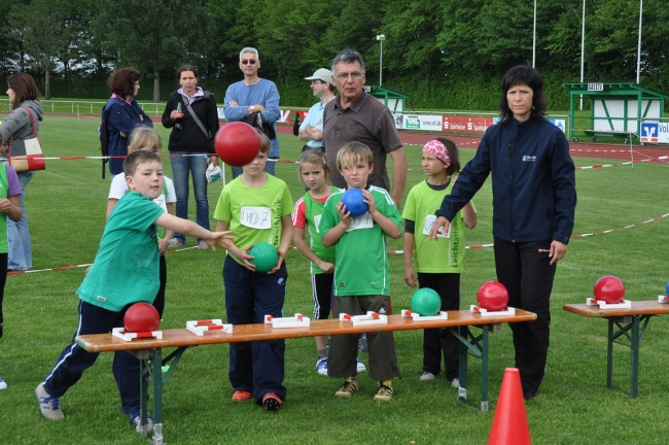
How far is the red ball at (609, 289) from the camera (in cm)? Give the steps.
Edge pixels: (593, 290), (625, 289)
True span: about 22.0 cm
Apparent span = sqrt((625 - 593)^2 + (290 - 289)^2) = 32 px
Focal length: about 860 px
Depth = focal length * true span / apparent span = 860 * 22.0 / 32 = 591.2 cm
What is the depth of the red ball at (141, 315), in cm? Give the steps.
Edge pixels: (123, 317), (159, 317)
True span: about 20.2 cm
Apparent span = 159 - 123 = 36 px
Depth = focal length * true span / apparent span = 860 * 20.2 / 36 = 482.6 cm
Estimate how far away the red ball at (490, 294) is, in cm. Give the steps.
Edge pixels: (476, 296), (508, 296)
True span: about 20.8 cm
Apparent span = 508 - 476 = 32 px
Depth = focal length * true span / apparent span = 860 * 20.8 / 32 = 559.0 cm
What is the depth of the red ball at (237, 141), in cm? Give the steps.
Edge pixels: (214, 144), (261, 145)
True span: about 30.3 cm
Apparent span = sqrt((261 - 214)^2 + (145 - 144)^2) = 47 px
Depth = focal length * true span / apparent span = 860 * 30.3 / 47 = 554.4 cm
